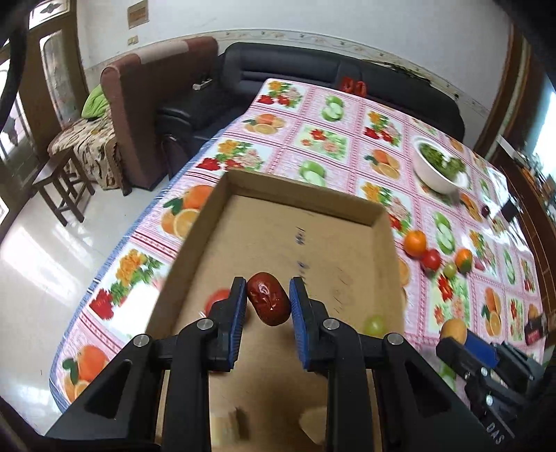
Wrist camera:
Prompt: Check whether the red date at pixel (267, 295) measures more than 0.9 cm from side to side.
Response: Yes

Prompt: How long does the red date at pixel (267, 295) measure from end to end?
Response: 3.2 cm

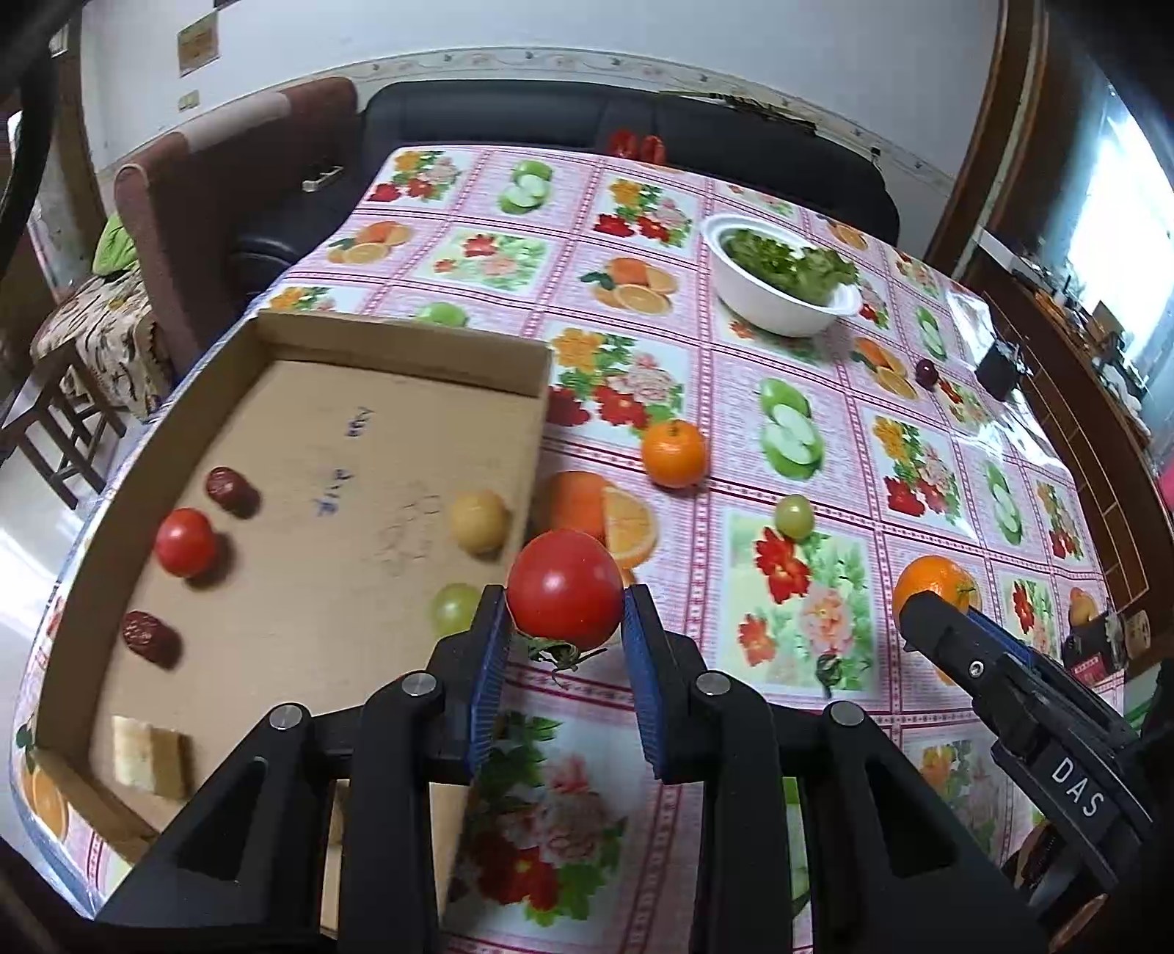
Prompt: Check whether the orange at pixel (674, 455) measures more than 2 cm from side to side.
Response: Yes

